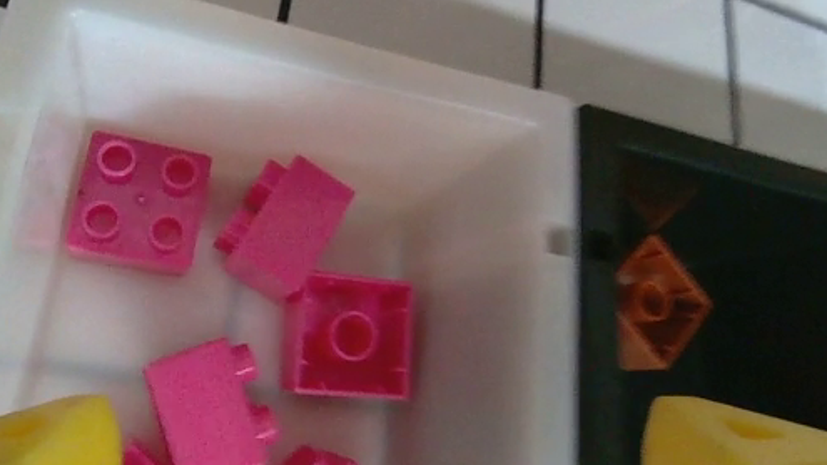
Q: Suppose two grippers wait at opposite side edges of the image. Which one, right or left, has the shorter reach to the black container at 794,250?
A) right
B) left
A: A
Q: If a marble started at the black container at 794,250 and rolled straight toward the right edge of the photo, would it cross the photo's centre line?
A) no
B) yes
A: A
